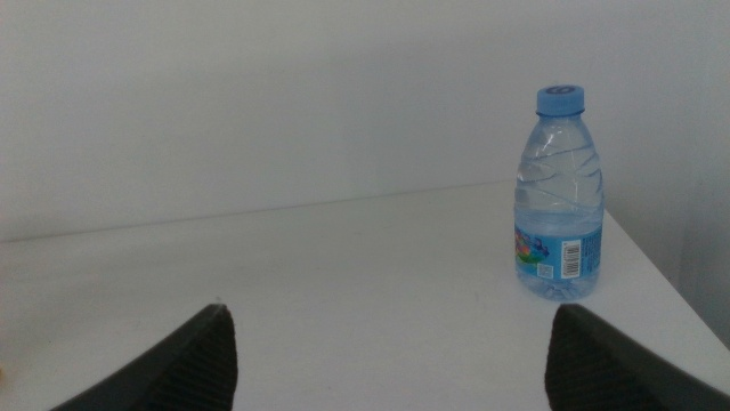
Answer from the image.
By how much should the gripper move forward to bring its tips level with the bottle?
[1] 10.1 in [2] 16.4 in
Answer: 1
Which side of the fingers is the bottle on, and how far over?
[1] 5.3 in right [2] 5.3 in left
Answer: 1
